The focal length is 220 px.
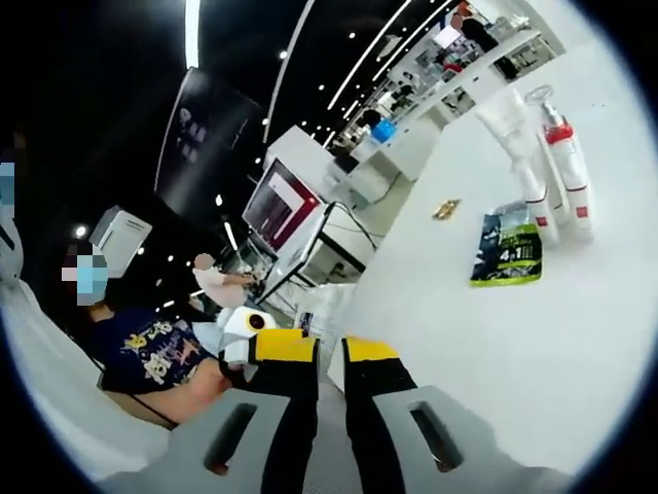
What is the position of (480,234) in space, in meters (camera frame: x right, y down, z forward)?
(0.256, -0.016, 0.309)

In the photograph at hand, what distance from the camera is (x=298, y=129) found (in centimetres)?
442.2

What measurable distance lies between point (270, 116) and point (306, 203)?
3886mm

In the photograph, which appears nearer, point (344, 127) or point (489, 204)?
point (489, 204)

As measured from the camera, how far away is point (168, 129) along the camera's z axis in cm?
56.5

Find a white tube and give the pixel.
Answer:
(506, 115)

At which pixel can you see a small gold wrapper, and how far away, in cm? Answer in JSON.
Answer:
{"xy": [445, 209], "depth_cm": 45.8}

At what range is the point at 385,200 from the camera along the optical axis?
3640 mm

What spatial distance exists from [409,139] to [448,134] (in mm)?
1942

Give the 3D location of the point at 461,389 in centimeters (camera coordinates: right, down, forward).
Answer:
(14.2, 16.0, 16.6)

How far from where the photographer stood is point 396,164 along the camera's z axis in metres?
2.92

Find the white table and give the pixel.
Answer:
(535, 340)

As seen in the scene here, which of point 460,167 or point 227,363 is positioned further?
point 460,167

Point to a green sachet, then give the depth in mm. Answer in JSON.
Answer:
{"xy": [507, 252], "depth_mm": 230}

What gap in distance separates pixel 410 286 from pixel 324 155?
4.49 m

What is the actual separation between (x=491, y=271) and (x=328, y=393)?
0.34m

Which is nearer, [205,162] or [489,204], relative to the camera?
[489,204]

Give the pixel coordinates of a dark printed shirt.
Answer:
(144, 355)

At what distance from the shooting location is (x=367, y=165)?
12.085ft

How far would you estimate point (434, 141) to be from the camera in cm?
230.4

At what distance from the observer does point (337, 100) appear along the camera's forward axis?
4.69m

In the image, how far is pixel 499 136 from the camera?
0.15 metres
